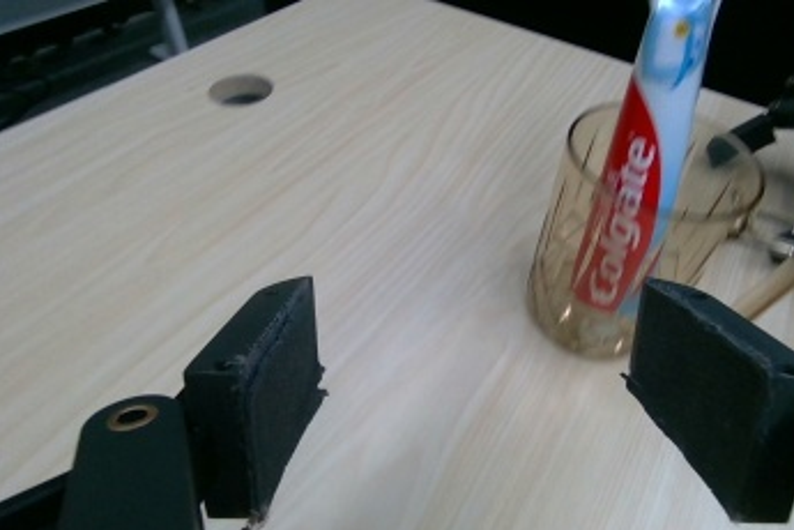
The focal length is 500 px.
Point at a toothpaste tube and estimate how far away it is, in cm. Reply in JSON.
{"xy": [624, 236], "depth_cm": 19.2}
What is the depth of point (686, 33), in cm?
17.3
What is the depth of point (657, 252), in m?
0.192
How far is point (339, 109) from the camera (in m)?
0.382
